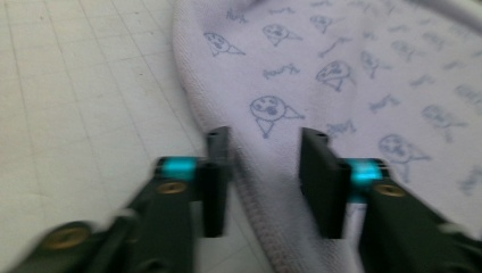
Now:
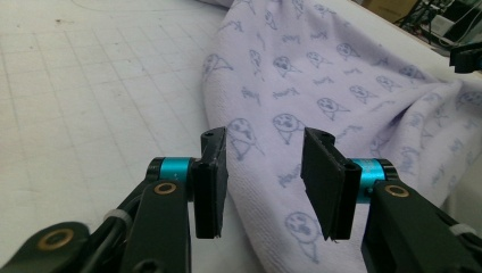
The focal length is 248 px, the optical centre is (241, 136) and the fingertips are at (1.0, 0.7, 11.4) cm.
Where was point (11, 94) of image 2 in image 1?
[19, 74]
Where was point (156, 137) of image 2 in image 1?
[185, 126]
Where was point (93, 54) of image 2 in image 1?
[111, 25]
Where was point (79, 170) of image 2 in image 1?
[95, 167]
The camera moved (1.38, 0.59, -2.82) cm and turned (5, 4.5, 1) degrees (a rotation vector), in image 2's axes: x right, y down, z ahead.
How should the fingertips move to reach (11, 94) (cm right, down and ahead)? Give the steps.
In image 1: (19, 74)
Lens distortion: small
Corrected for the turn = (19, 74) rotated by (-5, -4.5, -1) degrees = (-15, 97)
Disparity in x = -15 - 11 = -26 px
Pixels from centre = -15 - 241 = -256 px
Depth = (focal length * move right - pixels from centre * move ahead) / disparity = (248 * 1.38 - (-256) * (-2.82)) / (-26) = (342.24 - 721.92) / (-26) = -379.68 / (-26) = 14.6 cm
Right of the camera: about -13.7 cm
Down from the camera: about -2.5 cm
From the fingertips = (right, down, depth) - fingertips = (-13.7, -2.5, 14.6) - (1.0, 0.7, 11.4) = (-14.7, -3.2, 3.2) cm
Between the fingers? no
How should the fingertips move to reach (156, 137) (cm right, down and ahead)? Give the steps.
In image 1: (185, 126)
Lens distortion: small
Corrected for the turn = (185, 126) rotated by (-5, -4.5, -1) degrees = (164, 149)
Disparity in y = 149 - 137 = 12 px
Pixels from centre = 149 - 136 = 13 px
Depth = (focal length * move down - pixels from centre * move ahead) / disparity = (248 * 0.59 - 13 * (-2.82)) / 12 = (146.32 - (-36.66)) / 12 = 182.98 / 12 = 15.2 cm
Right of the camera = (x - centre x) * depth / focal length = (156 - 241) * 15.2 / 248 = -5.2 cm
Down from the camera = (y - centre y) * depth / focal length = (137 - 136) * 15.2 / 248 = 0.1 cm
From the fingertips = (right, down, depth) - fingertips = (-5.2, 0.1, 15.2) - (1.0, 0.7, 11.4) = (-6.2, -0.6, 3.8) cm
Between the fingers? no
